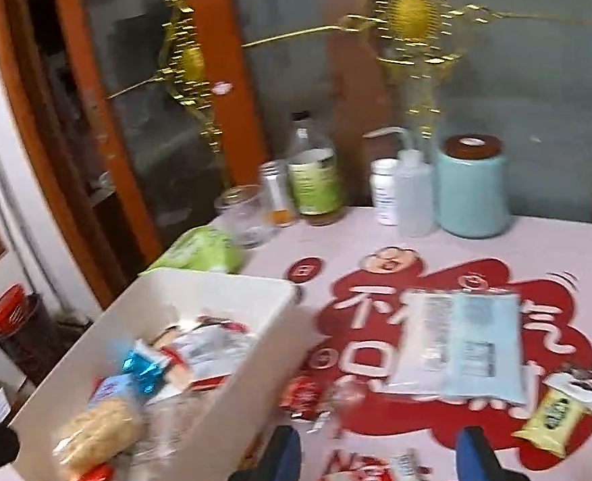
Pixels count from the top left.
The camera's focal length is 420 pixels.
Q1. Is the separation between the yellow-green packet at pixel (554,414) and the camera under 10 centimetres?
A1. no

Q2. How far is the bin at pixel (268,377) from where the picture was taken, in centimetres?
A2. About 37.4 centimetres.

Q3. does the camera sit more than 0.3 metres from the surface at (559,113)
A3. yes

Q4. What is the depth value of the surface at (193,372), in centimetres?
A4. Estimated at 37.9 centimetres.

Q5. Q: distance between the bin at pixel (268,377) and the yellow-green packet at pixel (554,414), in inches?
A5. Somewhere around 10.4 inches.

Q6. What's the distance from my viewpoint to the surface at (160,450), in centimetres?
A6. 33.0 centimetres from the camera.

